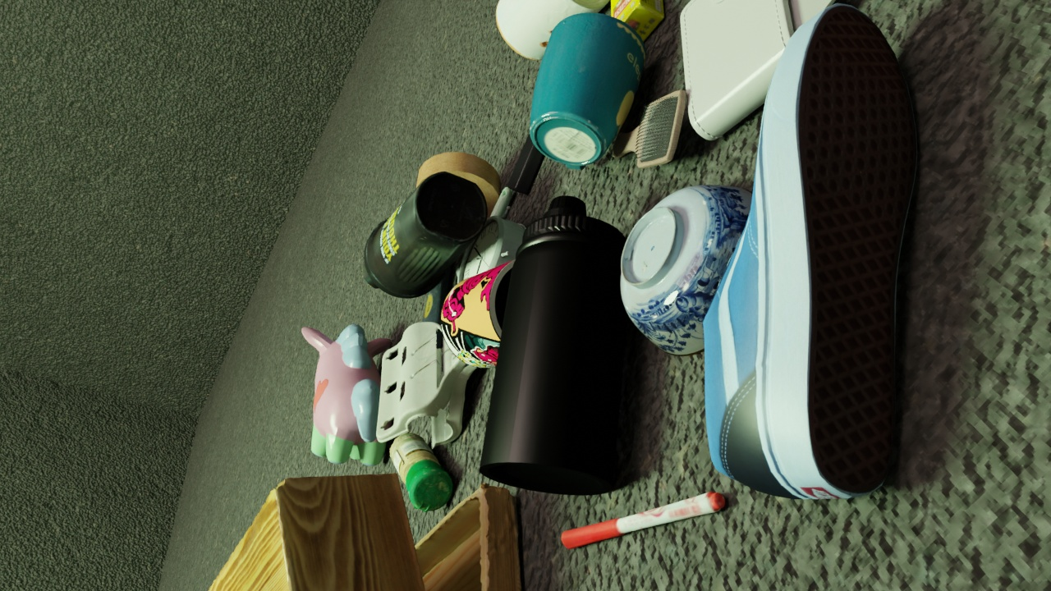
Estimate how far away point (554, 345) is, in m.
0.480
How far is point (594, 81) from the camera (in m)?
0.590
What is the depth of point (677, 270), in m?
0.450
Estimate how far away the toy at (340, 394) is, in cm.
94.1
